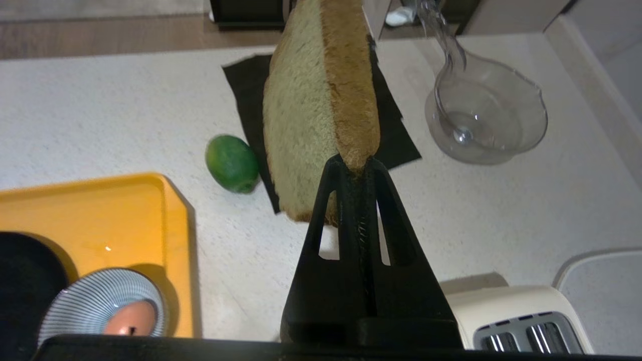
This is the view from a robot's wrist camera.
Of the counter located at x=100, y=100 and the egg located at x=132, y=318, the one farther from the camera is the counter.
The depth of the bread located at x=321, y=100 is 11.4cm.
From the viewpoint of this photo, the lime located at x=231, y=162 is 42.6cm away.
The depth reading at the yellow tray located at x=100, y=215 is 43.7cm.
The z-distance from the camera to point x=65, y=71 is 52.7cm.
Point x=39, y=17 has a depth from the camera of 160.4cm.
